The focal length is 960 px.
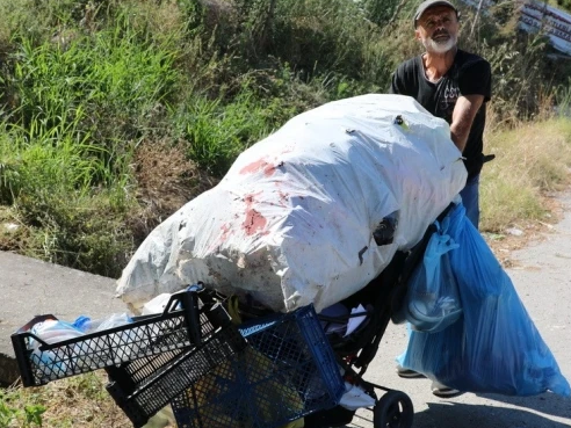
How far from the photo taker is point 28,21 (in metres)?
8.58

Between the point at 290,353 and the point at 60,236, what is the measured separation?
3025 mm

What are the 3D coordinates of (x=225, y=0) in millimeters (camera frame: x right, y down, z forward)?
(-657, -2347, 10498)

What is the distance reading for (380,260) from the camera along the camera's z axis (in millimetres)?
4106

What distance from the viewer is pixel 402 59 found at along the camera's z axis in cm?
1219

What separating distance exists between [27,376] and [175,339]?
56cm

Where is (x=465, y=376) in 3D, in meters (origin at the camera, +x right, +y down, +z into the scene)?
(0.87, 0.79, 4.64)

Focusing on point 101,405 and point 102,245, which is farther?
point 102,245

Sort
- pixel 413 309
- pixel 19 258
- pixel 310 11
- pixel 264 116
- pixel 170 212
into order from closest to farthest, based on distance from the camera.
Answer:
pixel 413 309, pixel 19 258, pixel 170 212, pixel 264 116, pixel 310 11

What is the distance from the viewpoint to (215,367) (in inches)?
147

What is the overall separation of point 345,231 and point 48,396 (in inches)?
68.6

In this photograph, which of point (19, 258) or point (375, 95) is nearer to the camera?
point (375, 95)

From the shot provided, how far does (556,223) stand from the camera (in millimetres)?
8887

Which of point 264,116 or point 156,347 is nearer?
point 156,347

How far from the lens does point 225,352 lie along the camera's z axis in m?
3.69

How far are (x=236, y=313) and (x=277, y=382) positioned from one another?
0.32 m

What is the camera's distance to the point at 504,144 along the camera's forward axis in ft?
35.8

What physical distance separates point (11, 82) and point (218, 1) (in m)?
3.32

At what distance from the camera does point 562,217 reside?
911 centimetres

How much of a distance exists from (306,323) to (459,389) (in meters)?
1.29

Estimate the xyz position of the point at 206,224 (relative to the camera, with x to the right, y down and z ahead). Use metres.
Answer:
(-0.32, 0.04, 3.80)

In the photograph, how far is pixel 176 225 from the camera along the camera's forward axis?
3.93m

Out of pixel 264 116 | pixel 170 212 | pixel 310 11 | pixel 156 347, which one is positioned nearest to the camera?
pixel 156 347
